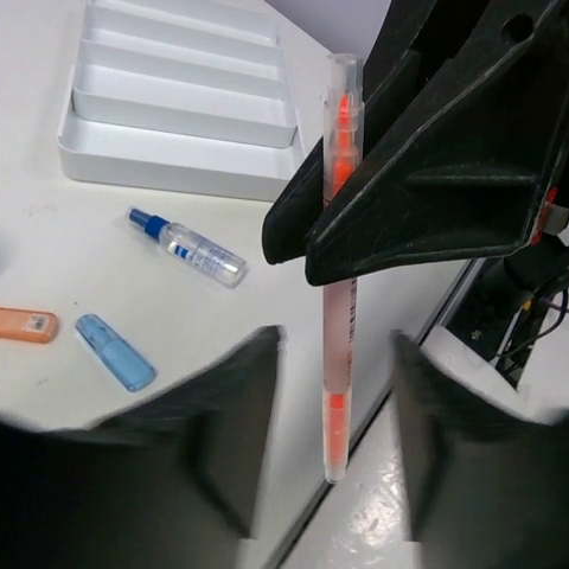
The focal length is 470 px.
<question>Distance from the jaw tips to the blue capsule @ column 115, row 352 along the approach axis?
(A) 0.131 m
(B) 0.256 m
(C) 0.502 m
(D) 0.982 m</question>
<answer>A</answer>
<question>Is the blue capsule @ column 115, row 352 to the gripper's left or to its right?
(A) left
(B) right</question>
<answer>A</answer>
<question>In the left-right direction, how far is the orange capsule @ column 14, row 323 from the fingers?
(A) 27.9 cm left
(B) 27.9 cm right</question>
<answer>A</answer>
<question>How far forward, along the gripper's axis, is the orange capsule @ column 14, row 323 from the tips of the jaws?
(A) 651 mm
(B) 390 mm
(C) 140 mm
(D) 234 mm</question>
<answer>C</answer>
